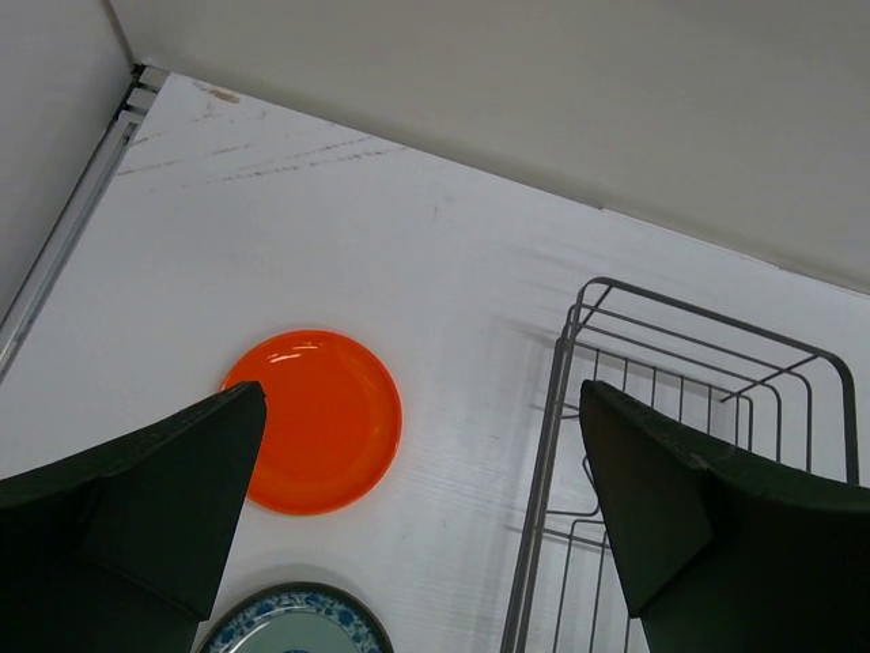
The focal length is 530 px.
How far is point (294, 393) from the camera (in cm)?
45.1
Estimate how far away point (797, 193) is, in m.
0.52
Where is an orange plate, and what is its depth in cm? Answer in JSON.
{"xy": [333, 408], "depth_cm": 45.4}
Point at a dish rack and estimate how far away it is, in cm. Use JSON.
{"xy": [751, 387], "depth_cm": 53.6}
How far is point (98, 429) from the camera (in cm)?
41.3
